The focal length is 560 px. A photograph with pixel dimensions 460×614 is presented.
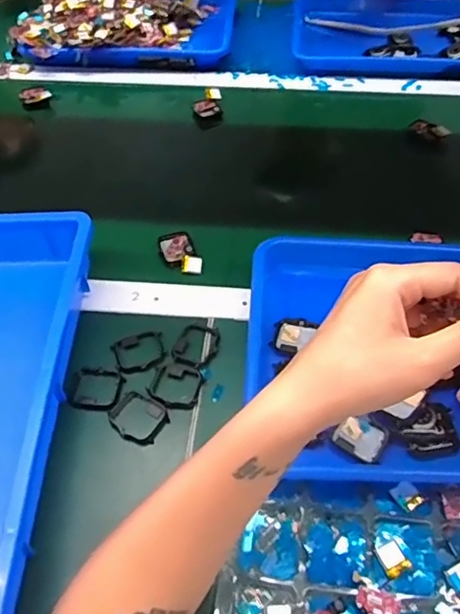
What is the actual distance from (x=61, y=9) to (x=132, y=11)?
0.111m

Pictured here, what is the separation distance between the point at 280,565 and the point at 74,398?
0.222 m

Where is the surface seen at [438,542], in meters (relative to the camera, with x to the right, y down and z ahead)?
(0.153, 0.172, 0.414)

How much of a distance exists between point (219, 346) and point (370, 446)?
16.4 centimetres

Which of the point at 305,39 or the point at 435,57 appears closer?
the point at 435,57

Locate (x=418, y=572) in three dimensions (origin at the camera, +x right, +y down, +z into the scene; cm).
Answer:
(13.4, 18.9, 40.3)

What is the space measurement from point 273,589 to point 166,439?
0.147 metres

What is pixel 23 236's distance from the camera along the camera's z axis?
575 mm

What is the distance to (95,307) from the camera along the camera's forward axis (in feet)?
1.864

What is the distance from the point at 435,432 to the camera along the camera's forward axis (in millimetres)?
439

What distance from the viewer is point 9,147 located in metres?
1.391

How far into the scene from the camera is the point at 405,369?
27.3 cm

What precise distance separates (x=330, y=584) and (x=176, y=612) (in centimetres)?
13.0

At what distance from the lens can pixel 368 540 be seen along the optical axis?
419 mm

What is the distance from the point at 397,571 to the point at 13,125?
52.02 inches

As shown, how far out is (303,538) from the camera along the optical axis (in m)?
0.426

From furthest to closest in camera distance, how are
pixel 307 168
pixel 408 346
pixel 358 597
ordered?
pixel 307 168
pixel 358 597
pixel 408 346

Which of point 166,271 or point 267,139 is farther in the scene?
point 267,139

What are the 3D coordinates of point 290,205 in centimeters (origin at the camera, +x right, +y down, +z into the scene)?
(14.4, -24.0, 131.3)

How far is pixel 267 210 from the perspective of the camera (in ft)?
4.458

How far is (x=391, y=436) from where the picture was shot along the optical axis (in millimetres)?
445

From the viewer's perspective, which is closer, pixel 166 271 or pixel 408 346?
pixel 408 346

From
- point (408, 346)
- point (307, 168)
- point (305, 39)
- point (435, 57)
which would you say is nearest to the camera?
point (408, 346)
